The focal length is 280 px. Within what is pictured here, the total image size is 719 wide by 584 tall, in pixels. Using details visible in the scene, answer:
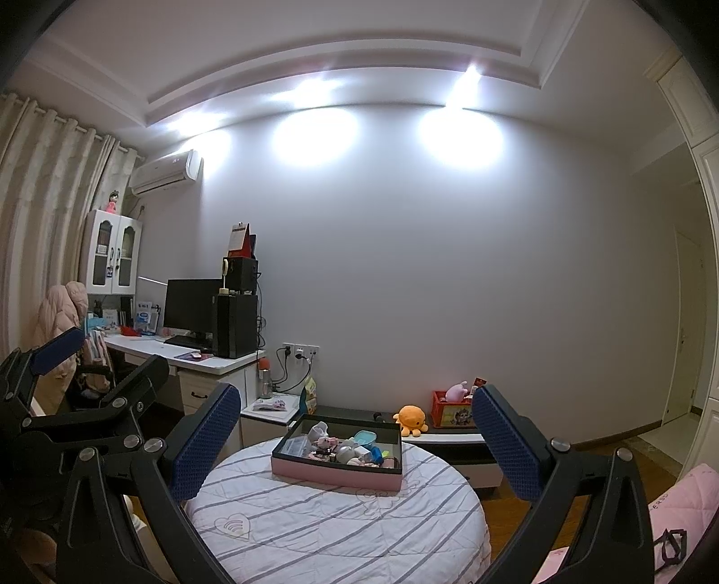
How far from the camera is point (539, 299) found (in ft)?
4.915

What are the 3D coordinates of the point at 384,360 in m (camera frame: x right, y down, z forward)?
(0.183, 0.311, 1.637)

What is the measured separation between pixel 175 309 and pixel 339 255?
3.981 ft

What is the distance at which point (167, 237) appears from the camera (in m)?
1.883

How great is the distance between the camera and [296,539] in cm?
31.9

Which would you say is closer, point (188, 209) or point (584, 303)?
point (584, 303)

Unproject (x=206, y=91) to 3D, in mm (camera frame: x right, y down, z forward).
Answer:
(-1081, -1582, 1340)

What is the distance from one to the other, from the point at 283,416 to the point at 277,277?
0.860 meters

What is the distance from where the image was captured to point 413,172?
1.598 metres

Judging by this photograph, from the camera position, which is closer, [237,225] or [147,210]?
[237,225]

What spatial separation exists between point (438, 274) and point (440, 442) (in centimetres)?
95.0

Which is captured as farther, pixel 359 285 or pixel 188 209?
pixel 188 209

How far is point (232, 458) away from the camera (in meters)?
0.531

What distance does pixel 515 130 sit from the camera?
58.06 inches

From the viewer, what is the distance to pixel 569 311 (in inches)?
57.54

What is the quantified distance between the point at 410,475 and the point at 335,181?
166.6cm

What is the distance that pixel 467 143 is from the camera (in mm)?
1539
